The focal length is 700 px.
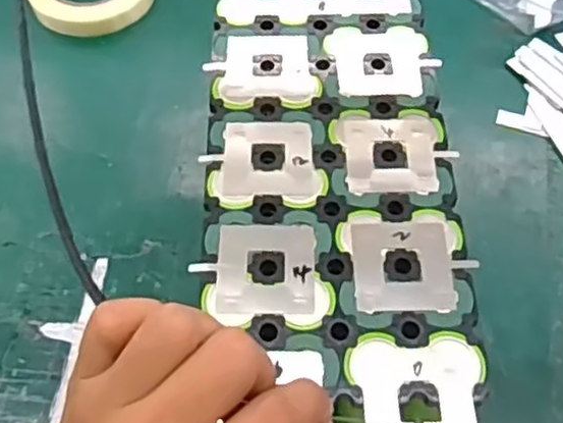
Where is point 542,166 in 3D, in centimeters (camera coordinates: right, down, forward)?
(20.8, -3.6, 55.3)

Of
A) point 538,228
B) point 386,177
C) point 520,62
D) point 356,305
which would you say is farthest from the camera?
point 520,62

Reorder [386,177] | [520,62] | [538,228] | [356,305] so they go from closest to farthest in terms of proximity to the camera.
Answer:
[356,305] → [386,177] → [538,228] → [520,62]

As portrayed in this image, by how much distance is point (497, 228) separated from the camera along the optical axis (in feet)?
1.719

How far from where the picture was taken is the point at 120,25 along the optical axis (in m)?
0.644

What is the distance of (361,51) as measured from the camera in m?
0.433

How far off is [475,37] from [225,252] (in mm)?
368

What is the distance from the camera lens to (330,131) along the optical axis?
402mm

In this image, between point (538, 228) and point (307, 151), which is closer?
point (307, 151)

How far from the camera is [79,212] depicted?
1.743 ft

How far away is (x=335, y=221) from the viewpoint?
37.3 cm

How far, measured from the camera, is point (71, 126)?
0.580m

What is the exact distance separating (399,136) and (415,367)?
0.442ft

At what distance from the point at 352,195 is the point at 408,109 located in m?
0.069

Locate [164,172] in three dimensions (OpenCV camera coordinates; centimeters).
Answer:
(-9.4, -3.1, 55.7)

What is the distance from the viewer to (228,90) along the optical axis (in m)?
0.418

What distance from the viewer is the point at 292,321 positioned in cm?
34.5

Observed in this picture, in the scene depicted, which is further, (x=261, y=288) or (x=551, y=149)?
(x=551, y=149)

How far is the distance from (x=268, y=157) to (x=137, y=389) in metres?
0.182

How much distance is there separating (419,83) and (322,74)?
0.195 ft

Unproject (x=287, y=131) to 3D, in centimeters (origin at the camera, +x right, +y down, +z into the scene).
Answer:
(0.4, -4.6, 40.2)

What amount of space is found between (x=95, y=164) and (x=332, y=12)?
0.761 feet

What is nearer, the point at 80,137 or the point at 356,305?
the point at 356,305
